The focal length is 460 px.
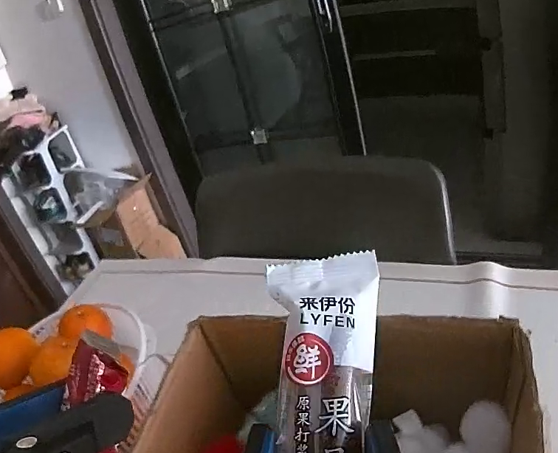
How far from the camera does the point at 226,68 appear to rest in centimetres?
151.6

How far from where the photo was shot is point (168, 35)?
151.0 centimetres

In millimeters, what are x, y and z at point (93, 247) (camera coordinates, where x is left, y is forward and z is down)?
(800, 1853, 63)

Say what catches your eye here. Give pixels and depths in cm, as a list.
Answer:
- long white-and-brown fruit-leather packet [328, 423]: 10.8 cm
- box [526, 401]: 21.6 cm

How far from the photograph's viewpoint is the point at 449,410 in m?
0.305

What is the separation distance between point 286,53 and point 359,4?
5.950ft

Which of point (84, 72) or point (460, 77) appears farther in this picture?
point (460, 77)

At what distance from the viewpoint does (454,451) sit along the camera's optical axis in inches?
10.39

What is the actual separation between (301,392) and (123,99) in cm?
167.0

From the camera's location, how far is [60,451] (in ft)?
0.354

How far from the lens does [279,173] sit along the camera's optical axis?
616mm

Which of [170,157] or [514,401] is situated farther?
[170,157]

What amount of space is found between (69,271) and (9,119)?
30.16 inches

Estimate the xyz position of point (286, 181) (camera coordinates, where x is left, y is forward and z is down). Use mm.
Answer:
(-10, 613, -60)

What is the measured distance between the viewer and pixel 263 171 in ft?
2.070

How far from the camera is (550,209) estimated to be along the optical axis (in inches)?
57.43

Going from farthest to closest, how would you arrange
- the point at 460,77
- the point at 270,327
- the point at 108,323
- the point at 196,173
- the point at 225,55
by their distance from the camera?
the point at 460,77, the point at 196,173, the point at 225,55, the point at 108,323, the point at 270,327

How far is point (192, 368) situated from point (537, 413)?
0.232 m
